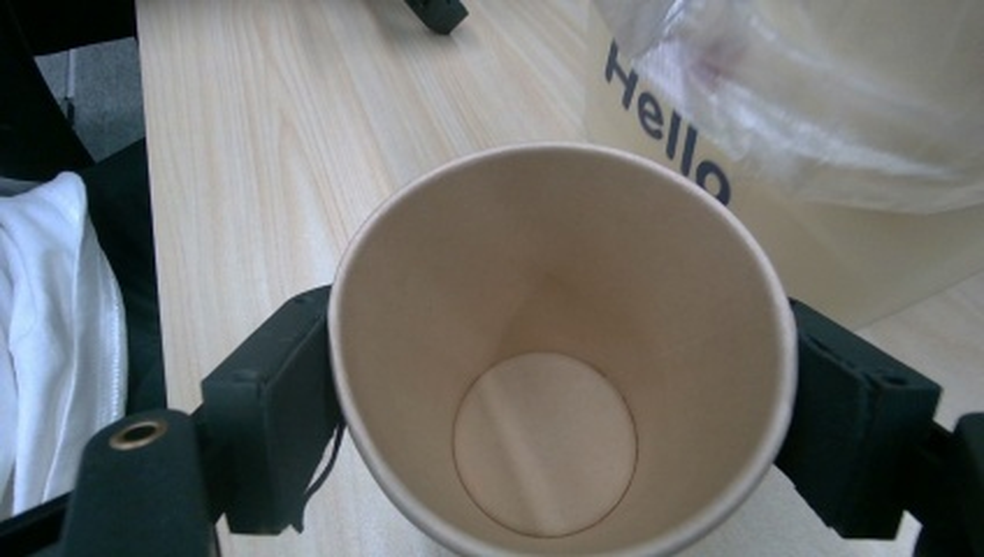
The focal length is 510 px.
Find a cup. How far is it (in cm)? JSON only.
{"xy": [558, 346], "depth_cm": 15.2}
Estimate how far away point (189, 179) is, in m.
0.233
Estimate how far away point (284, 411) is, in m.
0.065
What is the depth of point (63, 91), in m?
1.352
